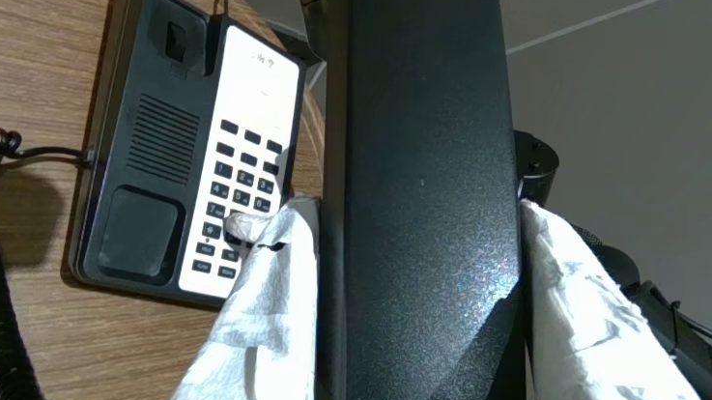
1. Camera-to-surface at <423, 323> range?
9.9 cm
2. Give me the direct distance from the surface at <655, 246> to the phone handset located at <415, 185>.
84.2 cm
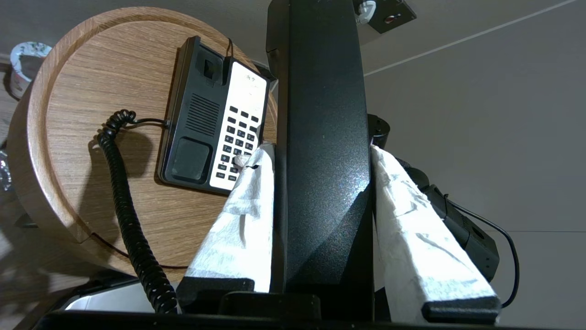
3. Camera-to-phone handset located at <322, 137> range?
11.0 cm
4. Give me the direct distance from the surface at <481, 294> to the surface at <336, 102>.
7.9 cm
